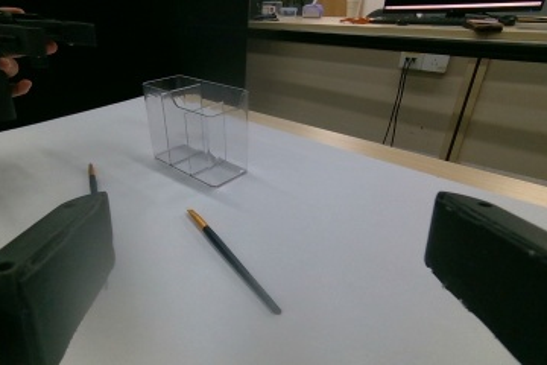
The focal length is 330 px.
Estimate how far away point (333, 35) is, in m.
1.138
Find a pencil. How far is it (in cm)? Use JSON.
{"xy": [201, 224], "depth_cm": 30.9}
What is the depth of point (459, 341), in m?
0.206
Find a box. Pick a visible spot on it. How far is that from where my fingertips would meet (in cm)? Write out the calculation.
Where the fingertips would meet: at (264, 201), depth ≈ 11.2 cm
Box: at (183, 140), depth ≈ 38.2 cm
Forward = object depth - fingertip depth = 38.2 - 11.2 = 27.0 cm
Right of the fingertips ≈ -7.2 cm
Down from the fingertips ≈ -5.4 cm
Distance = √(forward² + right² + down²) = √(27.0² + (-7.2)² + (-5.4)²) = 28.5 cm
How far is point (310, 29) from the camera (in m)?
1.201
